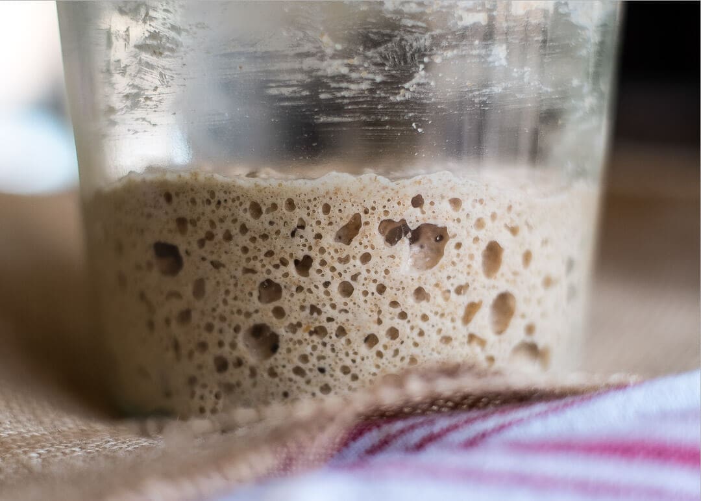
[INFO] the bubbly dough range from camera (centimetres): 17.5
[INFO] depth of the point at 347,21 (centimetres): 16.9
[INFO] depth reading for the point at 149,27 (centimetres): 17.9
